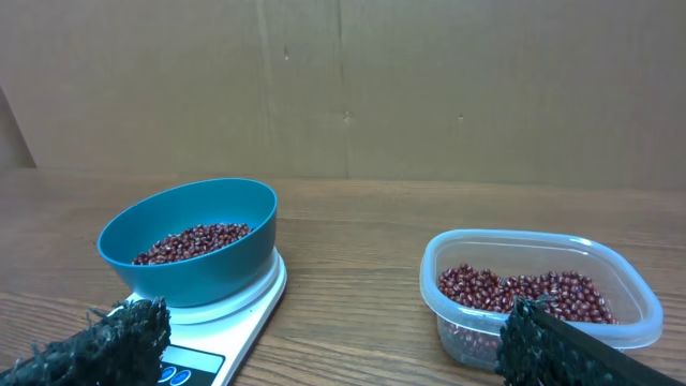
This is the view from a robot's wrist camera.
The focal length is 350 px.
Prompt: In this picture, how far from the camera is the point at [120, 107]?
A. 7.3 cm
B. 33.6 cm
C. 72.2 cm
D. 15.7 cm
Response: C

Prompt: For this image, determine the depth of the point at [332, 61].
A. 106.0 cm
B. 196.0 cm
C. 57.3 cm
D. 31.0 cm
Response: C

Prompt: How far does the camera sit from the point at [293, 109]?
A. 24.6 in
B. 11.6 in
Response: A

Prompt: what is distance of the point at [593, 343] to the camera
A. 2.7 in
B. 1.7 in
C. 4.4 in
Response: A

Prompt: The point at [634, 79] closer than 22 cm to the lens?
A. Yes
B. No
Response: B

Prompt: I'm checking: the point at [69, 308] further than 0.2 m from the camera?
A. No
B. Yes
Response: B

